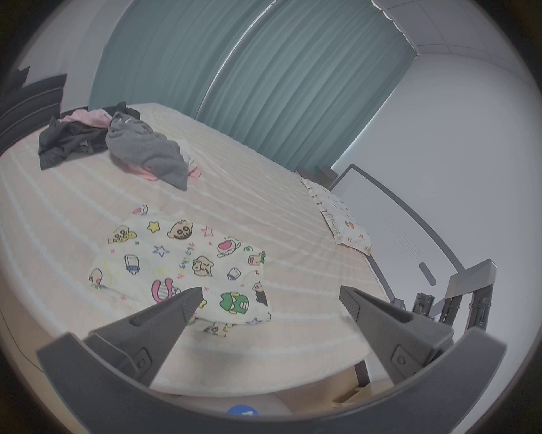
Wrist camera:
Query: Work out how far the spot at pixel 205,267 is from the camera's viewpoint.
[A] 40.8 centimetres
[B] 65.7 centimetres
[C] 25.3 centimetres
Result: [C]
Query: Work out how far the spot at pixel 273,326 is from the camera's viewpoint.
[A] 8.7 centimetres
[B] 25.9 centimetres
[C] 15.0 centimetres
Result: [B]
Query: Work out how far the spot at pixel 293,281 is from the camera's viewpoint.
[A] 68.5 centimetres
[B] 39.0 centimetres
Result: [B]
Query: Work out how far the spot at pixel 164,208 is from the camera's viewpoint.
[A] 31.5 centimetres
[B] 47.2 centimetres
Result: [A]
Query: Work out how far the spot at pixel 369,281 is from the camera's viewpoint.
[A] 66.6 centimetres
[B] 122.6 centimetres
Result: [A]
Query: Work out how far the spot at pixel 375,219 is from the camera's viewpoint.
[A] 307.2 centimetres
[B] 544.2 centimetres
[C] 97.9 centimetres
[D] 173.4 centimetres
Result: [C]
